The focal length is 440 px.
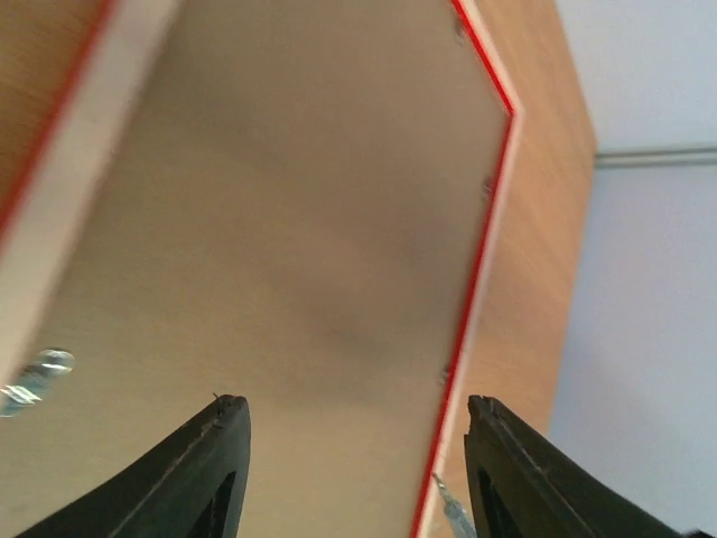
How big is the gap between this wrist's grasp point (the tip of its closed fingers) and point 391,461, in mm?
242

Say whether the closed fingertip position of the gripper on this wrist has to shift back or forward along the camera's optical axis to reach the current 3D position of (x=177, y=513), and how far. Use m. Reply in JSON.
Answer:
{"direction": "back", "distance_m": 0.029}

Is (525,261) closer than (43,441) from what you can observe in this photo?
No

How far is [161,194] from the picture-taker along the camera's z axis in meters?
0.17

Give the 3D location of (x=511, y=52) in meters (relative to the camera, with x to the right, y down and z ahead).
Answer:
(0.161, -0.219, 0.446)

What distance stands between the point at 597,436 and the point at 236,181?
2.406 feet

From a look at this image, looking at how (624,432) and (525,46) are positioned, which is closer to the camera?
(525,46)

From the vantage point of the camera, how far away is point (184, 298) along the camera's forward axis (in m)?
0.18

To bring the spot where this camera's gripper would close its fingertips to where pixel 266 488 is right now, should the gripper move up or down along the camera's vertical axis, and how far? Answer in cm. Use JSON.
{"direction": "down", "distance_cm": 7.9}

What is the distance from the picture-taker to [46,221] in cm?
13.6

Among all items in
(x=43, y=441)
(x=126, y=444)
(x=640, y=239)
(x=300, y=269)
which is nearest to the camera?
(x=43, y=441)

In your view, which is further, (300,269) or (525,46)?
(525,46)

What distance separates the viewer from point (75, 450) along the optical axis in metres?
0.15

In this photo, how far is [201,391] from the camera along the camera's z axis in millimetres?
186

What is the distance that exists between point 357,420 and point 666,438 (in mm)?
611

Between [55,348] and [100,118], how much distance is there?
7.8cm

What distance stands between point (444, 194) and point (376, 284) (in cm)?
10.6

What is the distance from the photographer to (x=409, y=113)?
29.6 centimetres

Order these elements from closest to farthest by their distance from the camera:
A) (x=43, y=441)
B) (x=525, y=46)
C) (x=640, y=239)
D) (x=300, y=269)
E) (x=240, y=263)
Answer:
(x=43, y=441)
(x=240, y=263)
(x=300, y=269)
(x=525, y=46)
(x=640, y=239)

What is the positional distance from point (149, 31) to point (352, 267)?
150 mm

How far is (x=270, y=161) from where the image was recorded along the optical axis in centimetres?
20.6

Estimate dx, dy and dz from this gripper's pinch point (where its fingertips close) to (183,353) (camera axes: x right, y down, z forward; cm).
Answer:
(-7.0, 0.2, 8.2)

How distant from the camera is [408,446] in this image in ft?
1.08

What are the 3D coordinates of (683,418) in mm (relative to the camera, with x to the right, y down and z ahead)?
(486, 226, 641)

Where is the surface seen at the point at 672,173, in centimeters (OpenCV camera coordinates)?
(55.1, -16.0, 75.2)

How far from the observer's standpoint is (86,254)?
146 mm

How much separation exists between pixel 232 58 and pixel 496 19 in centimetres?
32.2
